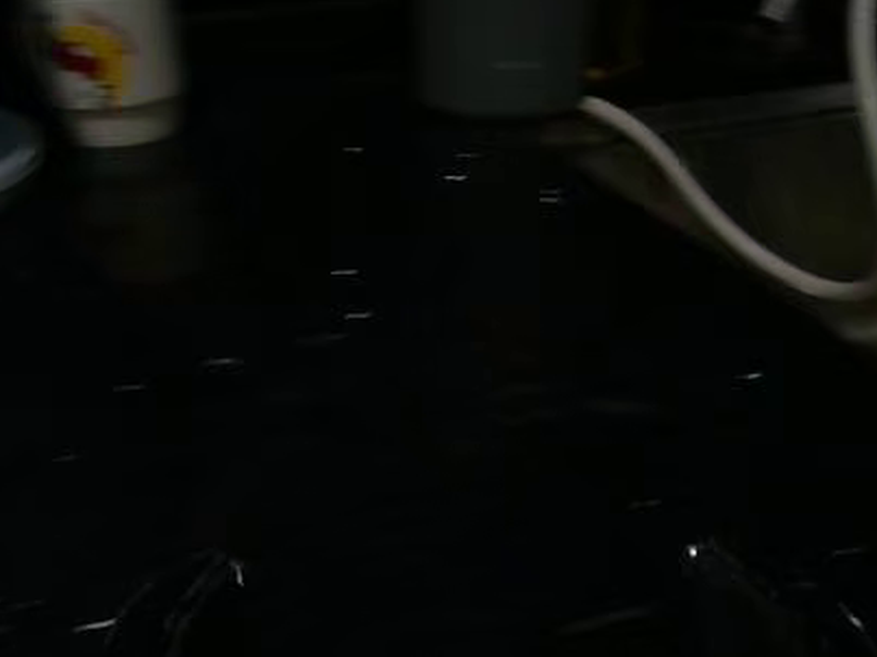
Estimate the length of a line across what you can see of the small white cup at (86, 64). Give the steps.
Actual span ~ 8.0 cm
Opposite edges: (35, 69), (180, 56)
Span in pixels = sqrt((180 - 35)**2 + (69 - 56)**2) = 146 px
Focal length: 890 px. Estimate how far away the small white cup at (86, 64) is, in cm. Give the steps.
Distance = focal length * actual span / span in pixels = 890 * 8.0 / 146 = 48.8 cm
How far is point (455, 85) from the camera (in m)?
0.535
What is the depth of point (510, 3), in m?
0.500
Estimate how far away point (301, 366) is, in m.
0.301
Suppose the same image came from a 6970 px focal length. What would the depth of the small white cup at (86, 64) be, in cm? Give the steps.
Distance = focal length * actual span / span in pixels = 6970 * 8.0 / 146 = 381.9 cm
